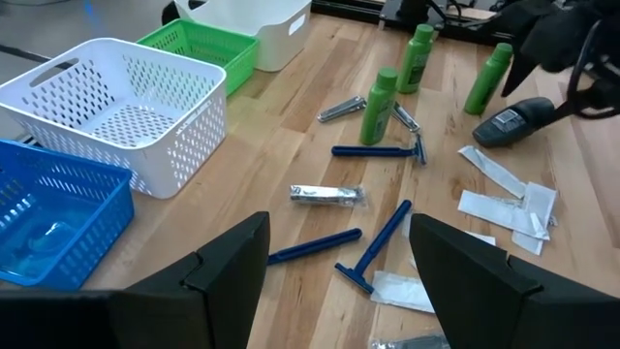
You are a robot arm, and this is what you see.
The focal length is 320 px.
How far is the small green bottle @ x=496, y=66 from the fingertips, broken down into sideways, up-down and forward-back, in inches?
Answer: right: 9.1 inches, up: 2.1 inches, forward: 13.3 inches
